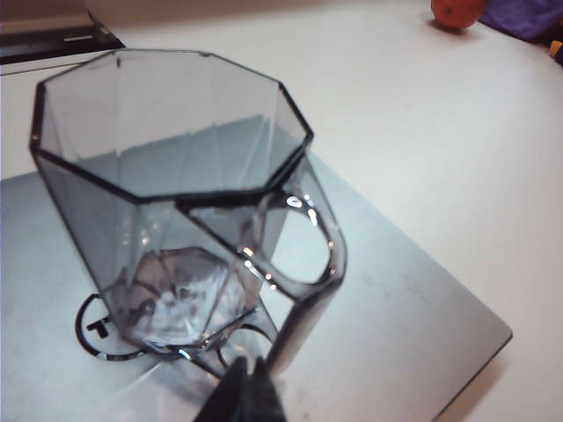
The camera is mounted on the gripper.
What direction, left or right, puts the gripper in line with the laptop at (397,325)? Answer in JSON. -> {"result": "right"}
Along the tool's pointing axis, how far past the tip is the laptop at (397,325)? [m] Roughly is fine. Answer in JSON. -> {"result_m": 0.09}
